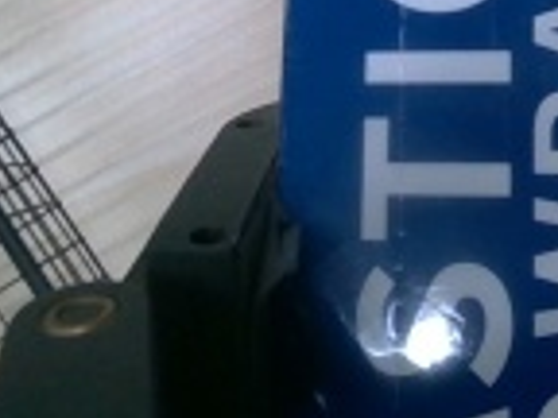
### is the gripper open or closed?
can't tell from this view

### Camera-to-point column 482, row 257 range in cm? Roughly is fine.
8

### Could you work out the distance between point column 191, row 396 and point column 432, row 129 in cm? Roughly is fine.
3

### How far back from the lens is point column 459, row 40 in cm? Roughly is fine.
8

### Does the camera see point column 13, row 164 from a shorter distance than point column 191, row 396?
No

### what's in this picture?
a close-up of a shiny blue package with big pale letters, right beside a dark gripper part over a light, wood-like surface.

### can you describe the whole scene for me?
a glossy blue package with large pale letters turned sideways fills the right side, with a bright glare spot near the bottom. a dark gripper part with a small hole in it sits at the lower left, next to it. behind them there's a pale, streaky surface and a bit of black wire mesh at the left edge.

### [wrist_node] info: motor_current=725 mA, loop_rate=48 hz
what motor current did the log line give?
the motor current was 725 mA.

